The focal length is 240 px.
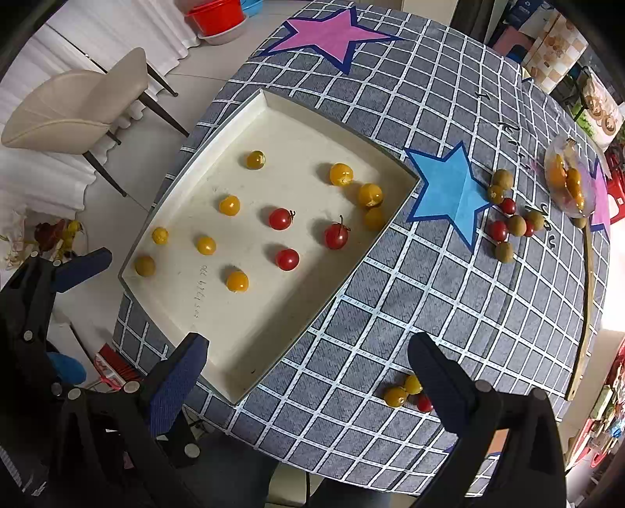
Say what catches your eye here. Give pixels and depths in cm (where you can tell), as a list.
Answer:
- shallow cream tray (250, 332): 24.2 cm
- beige chair (82, 106)

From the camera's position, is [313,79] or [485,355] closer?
[485,355]

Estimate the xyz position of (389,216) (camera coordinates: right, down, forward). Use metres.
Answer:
(0.081, -0.049, 0.223)

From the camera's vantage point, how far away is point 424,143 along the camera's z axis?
0.764ft

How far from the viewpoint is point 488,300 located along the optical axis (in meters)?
0.214

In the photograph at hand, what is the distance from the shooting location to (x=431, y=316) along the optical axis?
0.223 metres

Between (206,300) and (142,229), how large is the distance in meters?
0.118

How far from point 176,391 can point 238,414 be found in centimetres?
21.4

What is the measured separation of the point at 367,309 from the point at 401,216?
0.102m

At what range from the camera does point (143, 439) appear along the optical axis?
1.67 inches

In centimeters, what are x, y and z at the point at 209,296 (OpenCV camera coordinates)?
(-10.8, 3.3, 24.9)

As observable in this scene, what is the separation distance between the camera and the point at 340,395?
0.230m

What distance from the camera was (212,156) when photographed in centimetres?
25.4

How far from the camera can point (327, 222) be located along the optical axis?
239 millimetres

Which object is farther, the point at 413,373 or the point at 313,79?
the point at 313,79

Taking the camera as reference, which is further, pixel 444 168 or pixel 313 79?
pixel 313 79

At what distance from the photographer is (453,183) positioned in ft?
0.742

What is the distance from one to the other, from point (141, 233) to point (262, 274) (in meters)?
0.159
